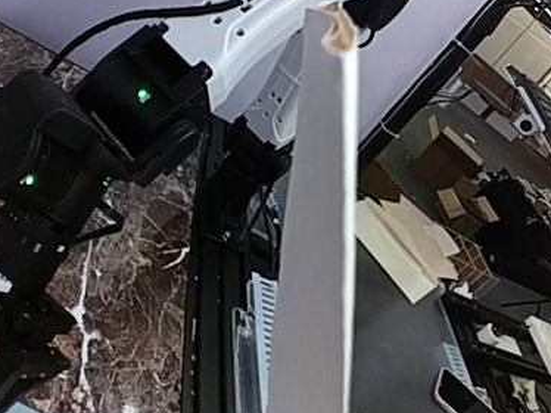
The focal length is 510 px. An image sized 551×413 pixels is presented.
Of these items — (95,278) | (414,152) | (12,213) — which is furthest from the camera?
(414,152)

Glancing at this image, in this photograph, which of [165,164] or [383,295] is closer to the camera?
[165,164]

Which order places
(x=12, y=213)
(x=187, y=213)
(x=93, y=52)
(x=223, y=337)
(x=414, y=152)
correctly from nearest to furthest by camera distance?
1. (x=12, y=213)
2. (x=223, y=337)
3. (x=187, y=213)
4. (x=93, y=52)
5. (x=414, y=152)

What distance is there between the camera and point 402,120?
2.867 ft

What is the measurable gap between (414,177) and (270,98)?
335.2 centimetres

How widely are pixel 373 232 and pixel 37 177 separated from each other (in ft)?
2.389

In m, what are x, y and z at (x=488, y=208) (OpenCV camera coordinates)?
(1.585, 0.030, 3.552)

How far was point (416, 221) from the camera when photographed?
1.052 metres

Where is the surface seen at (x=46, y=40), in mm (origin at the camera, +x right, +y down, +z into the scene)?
(-392, -270, 765)

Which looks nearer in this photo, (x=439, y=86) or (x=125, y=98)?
(x=125, y=98)

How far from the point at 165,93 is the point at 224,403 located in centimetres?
30.9

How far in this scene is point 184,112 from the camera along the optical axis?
1.055 feet

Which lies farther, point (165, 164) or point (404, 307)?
point (404, 307)

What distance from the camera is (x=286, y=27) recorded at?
35.4 cm

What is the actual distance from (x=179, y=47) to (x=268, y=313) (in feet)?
1.208

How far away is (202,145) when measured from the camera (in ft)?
2.588

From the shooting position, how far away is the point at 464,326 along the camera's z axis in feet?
2.846

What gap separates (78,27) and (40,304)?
585 mm

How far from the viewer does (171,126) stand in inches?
12.62

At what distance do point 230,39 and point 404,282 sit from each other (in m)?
0.630

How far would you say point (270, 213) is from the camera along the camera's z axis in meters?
0.741

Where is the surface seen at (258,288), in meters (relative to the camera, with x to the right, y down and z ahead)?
(-0.022, 0.102, 0.627)

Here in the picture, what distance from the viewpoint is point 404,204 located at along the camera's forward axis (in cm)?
108.2
